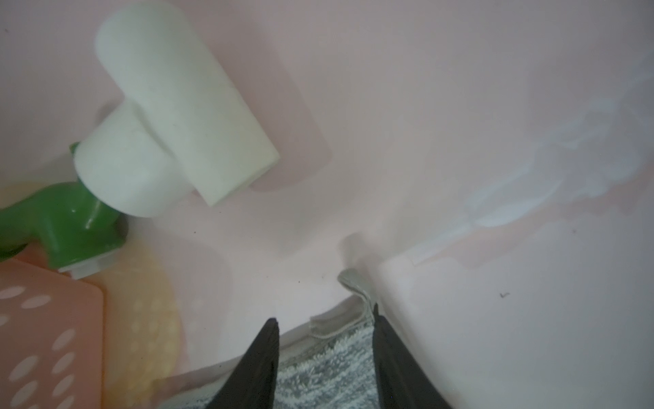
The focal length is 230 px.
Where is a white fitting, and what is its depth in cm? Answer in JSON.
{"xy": [182, 138], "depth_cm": 7.8}
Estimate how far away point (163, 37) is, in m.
0.073
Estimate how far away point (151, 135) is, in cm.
7.7
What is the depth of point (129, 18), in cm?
7.1
